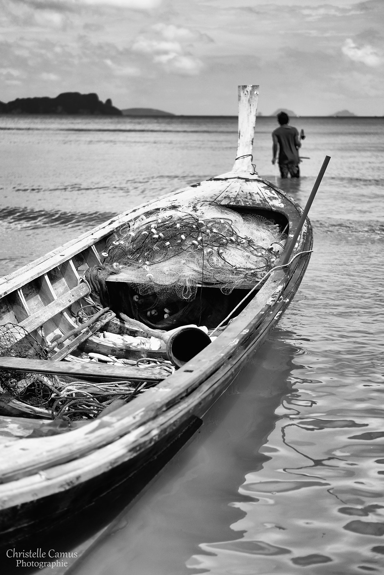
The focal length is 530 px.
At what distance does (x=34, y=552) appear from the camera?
2.64m

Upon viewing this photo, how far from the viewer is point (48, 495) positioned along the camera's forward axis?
2.20 m

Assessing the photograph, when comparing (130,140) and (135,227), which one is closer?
(135,227)

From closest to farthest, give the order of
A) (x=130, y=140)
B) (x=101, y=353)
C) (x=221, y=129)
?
1. (x=101, y=353)
2. (x=130, y=140)
3. (x=221, y=129)

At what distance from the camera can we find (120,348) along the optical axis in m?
4.66

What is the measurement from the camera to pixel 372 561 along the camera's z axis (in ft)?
9.46

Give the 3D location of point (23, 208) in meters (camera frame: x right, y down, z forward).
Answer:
(-4.74, -2.21, 14.88)

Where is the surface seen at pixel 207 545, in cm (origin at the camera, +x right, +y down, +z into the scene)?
(9, 146, 299)

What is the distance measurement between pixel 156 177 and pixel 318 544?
20.8m

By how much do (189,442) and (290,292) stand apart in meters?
1.98

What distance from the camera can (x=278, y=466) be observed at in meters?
3.65

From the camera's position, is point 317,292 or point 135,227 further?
point 317,292

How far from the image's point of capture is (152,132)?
7025 cm

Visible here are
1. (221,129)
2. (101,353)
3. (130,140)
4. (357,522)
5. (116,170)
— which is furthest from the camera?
(221,129)

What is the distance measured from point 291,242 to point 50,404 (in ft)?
9.55

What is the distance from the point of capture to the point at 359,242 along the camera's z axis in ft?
34.1

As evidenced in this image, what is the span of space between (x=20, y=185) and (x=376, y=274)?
49.6ft

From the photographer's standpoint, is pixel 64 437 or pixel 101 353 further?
pixel 101 353

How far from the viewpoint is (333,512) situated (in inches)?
127

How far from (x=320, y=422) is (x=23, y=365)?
2.29 meters

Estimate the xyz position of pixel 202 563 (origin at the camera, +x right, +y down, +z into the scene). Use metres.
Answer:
(0.06, 1.50, 2.88)

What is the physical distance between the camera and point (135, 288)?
5457 mm

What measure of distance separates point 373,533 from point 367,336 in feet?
9.75
